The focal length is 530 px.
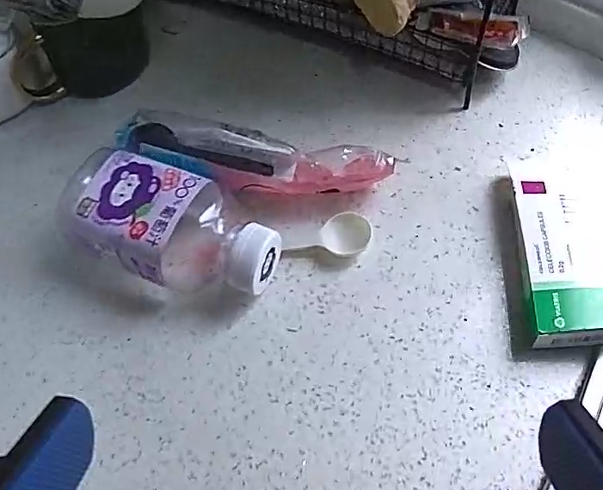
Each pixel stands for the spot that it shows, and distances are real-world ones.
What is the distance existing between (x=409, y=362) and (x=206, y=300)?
12.7 centimetres

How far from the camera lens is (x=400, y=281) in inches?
12.48

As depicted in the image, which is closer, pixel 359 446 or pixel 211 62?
pixel 359 446

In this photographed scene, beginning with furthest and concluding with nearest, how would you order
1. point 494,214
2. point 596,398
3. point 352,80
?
point 352,80 → point 494,214 → point 596,398

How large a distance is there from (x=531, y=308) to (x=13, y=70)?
1.389 feet

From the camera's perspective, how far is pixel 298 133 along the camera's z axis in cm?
38.3

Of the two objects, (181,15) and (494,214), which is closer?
(494,214)

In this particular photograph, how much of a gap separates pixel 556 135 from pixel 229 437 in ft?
1.061

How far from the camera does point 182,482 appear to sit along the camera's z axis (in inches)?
10.28

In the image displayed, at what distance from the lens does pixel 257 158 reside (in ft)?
1.069

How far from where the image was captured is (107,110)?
0.409 meters

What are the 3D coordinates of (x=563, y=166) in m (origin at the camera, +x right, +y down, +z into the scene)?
(0.197, -0.059, 0.358)

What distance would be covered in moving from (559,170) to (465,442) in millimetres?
213

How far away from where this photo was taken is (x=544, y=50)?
1.405 ft

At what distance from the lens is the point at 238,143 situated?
1.072ft

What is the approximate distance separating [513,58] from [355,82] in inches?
5.13

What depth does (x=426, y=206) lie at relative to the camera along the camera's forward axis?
1.129 ft

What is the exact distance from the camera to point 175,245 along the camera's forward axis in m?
0.283

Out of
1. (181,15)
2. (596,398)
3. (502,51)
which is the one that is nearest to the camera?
(596,398)

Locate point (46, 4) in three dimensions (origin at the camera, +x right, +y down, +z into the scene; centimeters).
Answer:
(-20.7, -19.4, 35.8)

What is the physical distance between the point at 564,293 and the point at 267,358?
0.583 feet

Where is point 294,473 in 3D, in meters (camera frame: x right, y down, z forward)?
(-0.004, 0.122, 0.262)

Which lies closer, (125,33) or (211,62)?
(125,33)
